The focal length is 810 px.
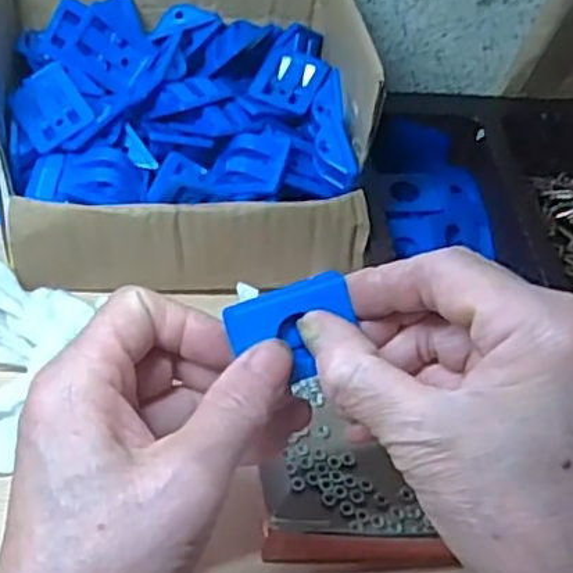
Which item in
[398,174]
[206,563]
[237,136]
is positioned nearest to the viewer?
[206,563]

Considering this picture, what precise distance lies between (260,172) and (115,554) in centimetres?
24.2

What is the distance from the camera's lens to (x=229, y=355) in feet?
0.942

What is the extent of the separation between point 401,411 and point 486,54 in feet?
1.175

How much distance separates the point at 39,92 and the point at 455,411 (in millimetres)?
302

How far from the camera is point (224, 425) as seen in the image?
256 millimetres

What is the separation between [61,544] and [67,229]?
0.224 metres

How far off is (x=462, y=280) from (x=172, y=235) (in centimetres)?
20.3

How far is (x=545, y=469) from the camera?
0.231 m

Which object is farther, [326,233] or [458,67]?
[458,67]

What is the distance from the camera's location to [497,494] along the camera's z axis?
235mm

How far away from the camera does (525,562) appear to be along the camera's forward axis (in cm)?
23.2

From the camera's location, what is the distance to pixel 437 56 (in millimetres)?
540

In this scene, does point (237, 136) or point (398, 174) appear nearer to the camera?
point (237, 136)

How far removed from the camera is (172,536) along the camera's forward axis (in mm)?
232

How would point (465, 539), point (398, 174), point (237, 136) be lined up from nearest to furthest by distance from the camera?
point (465, 539), point (237, 136), point (398, 174)

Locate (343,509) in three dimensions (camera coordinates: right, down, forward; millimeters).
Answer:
(27, 107, 387)

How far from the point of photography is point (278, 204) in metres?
0.421

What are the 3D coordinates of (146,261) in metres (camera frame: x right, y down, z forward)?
(-0.076, -0.014, 0.436)

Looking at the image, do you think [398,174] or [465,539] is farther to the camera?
[398,174]

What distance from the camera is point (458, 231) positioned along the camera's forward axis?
1.610 feet

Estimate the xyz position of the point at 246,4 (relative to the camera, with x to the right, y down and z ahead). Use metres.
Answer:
(-0.024, -0.168, 0.487)

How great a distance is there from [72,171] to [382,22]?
225 mm
